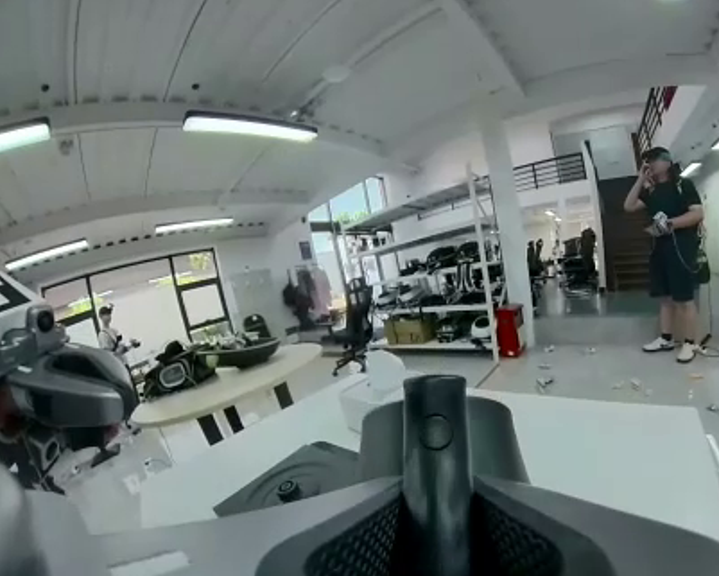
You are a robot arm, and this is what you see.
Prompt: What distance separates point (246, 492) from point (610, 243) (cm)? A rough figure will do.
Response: Somewhere around 555 centimetres.

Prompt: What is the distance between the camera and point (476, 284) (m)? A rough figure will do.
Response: Point (476, 284) sits about 2.70 metres away.

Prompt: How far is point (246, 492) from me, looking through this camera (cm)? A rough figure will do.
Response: Maybe 31 centimetres.

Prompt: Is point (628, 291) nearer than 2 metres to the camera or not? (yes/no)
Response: No.

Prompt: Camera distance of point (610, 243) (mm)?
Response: Point (610, 243) sits about 3459 millimetres away.

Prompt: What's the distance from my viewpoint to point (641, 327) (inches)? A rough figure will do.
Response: I'd say 67 inches.

